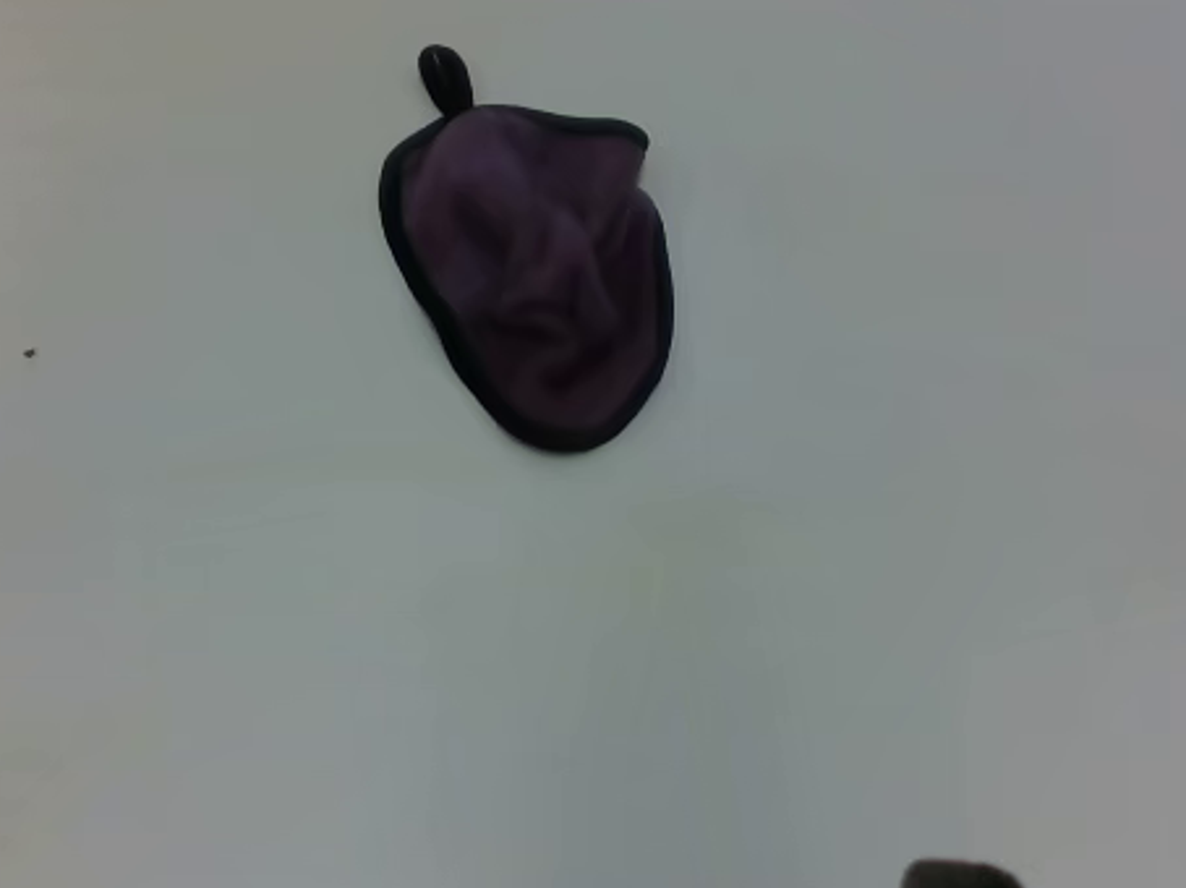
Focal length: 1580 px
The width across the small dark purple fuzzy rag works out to 12.1 cm.
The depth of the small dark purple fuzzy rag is 58.1 cm.
